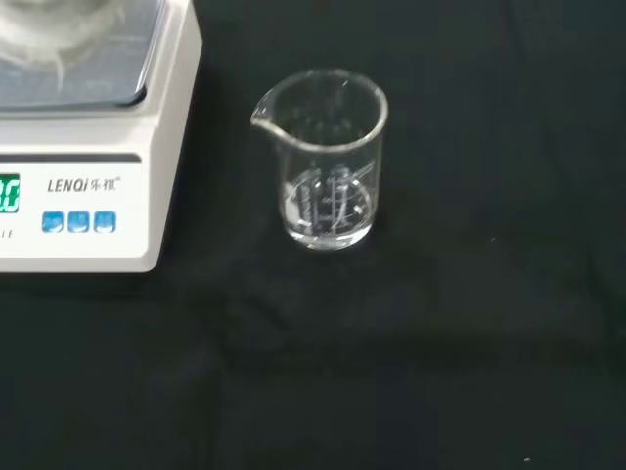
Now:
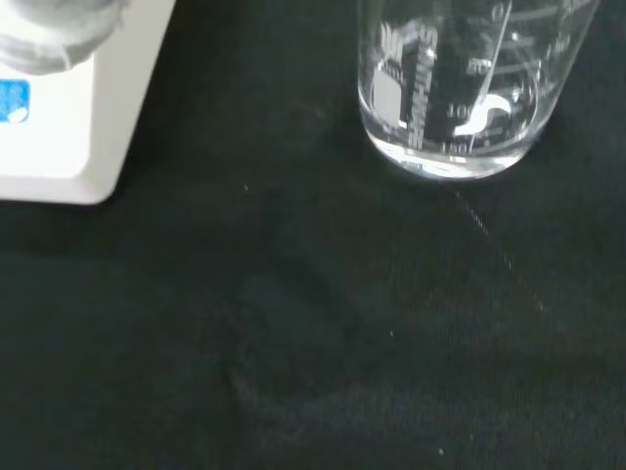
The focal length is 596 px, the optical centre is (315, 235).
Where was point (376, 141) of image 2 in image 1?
[290, 233]
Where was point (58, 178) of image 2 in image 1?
[131, 259]
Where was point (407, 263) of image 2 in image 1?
[308, 291]
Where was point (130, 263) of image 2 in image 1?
[168, 300]
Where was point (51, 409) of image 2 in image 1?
[136, 370]
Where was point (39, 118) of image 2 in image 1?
[121, 229]
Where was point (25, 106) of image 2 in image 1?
[113, 224]
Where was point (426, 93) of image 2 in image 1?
[309, 210]
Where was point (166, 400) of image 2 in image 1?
[193, 362]
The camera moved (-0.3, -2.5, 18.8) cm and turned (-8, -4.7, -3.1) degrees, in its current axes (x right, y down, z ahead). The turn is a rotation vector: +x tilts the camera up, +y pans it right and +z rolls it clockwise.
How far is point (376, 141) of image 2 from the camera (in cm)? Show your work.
Match in image 1: (290, 233)
Lens distortion: small
Without the rotation = (290, 233) rotated by (8, 4.7, 3.1) degrees = (341, 149)
Disparity in x = 341 - 376 = -35 px
Pixels from centre = 341 - 315 = 26 px
Depth = (focal length * move right - pixels from centre * move ahead) / disparity = (596 * (-0.3) - 26 * 18.8) / (-35) = (-178.8 - 488.8) / (-35) = -667.6 / (-35) = 19.1 cm
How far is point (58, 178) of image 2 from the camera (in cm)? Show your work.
Match in image 1: (131, 259)
Lens distortion: small
Without the rotation = (131, 259) rotated by (8, 4.7, 3.1) degrees = (184, 167)
Disparity in x = 184 - 58 = 126 px
Pixels from centre = 184 - 315 = -131 px
Depth = (focal length * move right - pixels from centre * move ahead) / disparity = (596 * (-0.3) - (-131) * 18.8) / 126 = (-178.8 - (-2462.8)) / 126 = 2284 / 126 = 18.1 cm
